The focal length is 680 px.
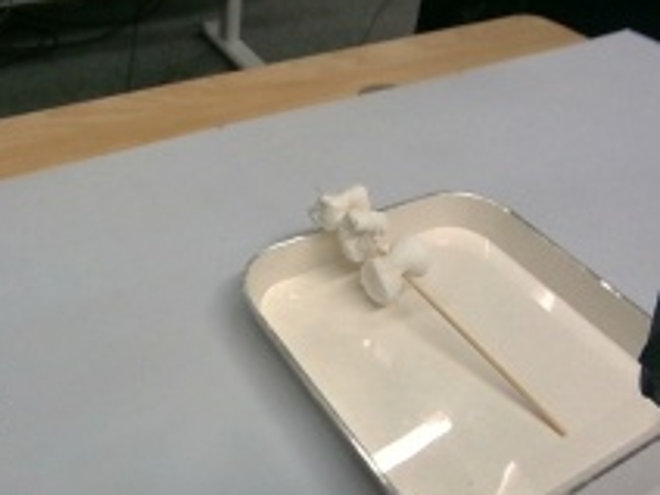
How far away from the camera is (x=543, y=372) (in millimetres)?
297

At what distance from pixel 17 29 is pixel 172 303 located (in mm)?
1905

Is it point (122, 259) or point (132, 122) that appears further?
point (132, 122)

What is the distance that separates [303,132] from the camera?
1.387ft

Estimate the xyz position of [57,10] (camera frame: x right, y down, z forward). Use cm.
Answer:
(-84.2, -73.4, 199.4)

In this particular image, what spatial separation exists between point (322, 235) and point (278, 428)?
0.10 meters

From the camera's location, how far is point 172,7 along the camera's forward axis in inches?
82.99

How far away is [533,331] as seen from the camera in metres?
0.31

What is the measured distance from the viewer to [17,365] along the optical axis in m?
0.26

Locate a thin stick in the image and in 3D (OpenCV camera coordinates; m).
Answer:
[493,359], at (0.068, 0.047, 0.297)

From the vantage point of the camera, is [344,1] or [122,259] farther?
[344,1]

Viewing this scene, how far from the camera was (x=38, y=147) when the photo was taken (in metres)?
0.41

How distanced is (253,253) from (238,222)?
0.03 meters

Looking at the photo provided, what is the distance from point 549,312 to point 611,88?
10.46 inches

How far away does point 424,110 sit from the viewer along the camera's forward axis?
462 millimetres

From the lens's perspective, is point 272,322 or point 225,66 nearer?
point 272,322

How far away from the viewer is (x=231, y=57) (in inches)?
73.90

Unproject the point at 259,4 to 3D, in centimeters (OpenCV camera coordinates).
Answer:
(-23.3, -79.9, 219.8)
